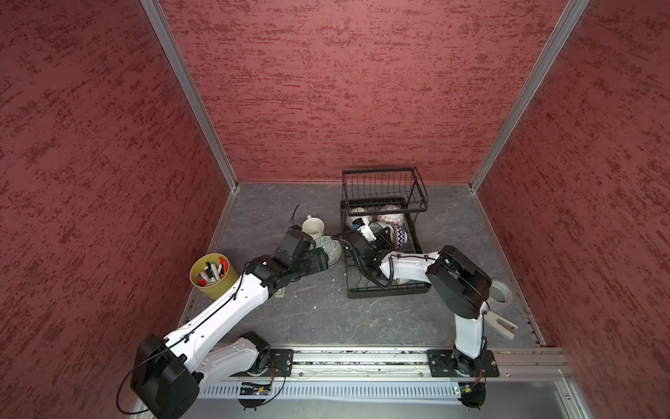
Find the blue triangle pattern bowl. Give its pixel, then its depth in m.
(395, 219), 1.026 m
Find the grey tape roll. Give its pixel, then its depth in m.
(497, 290), 0.903 m
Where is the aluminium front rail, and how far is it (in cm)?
(538, 364), 76.7 cm
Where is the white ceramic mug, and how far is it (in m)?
(314, 226), 0.999 m
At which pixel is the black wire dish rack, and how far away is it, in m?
(378, 191), 0.940 m
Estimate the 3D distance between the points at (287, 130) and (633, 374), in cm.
123.0
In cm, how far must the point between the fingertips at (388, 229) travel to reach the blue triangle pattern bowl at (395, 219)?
11.4
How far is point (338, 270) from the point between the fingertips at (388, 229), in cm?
24.2
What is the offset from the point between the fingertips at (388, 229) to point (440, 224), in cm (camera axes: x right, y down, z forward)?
25.7, -0.7, 16.8
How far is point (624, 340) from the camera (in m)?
0.605
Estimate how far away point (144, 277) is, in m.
0.716
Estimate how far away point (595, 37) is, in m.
0.684
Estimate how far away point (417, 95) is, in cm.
92.7
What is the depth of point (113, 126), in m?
0.619
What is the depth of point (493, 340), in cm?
79.9
